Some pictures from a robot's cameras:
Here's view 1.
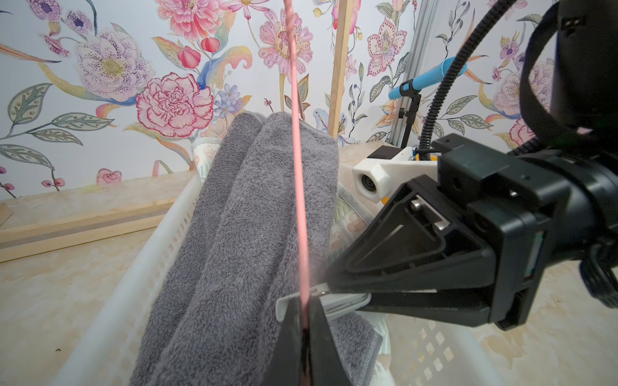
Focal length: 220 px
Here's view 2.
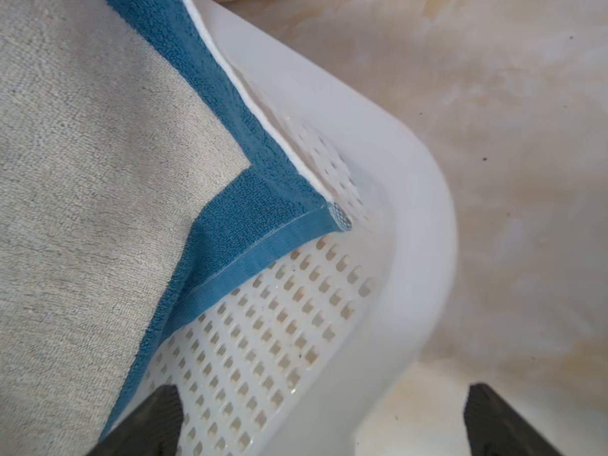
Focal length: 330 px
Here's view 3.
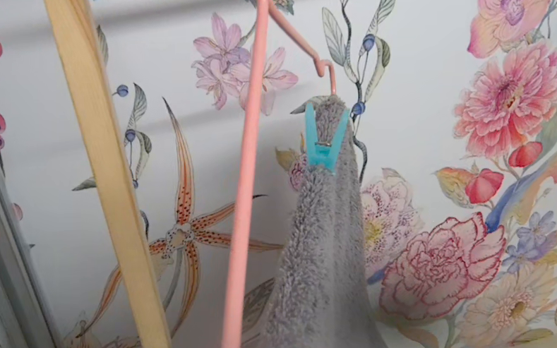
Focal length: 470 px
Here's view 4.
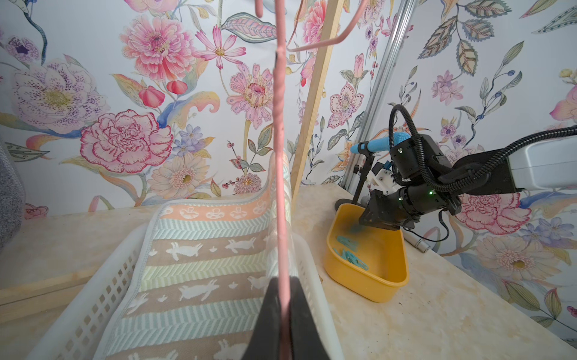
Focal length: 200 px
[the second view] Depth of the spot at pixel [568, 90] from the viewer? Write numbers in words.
one hundred fifty millimetres

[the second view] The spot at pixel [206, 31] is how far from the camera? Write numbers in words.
one hundred nineteen millimetres

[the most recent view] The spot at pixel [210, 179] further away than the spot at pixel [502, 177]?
yes

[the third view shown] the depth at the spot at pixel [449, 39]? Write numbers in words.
four hundred sixty-seven millimetres

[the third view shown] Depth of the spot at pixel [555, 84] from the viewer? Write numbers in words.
five hundred twenty-one millimetres

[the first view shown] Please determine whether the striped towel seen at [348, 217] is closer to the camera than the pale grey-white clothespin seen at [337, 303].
no

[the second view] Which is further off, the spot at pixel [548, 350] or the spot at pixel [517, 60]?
the spot at pixel [517, 60]

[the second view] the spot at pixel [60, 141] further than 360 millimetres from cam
no

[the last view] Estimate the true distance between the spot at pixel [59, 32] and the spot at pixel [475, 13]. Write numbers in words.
nine hundred twenty-five millimetres

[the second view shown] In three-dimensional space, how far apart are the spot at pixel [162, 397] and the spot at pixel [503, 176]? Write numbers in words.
one hundred sixty-four millimetres

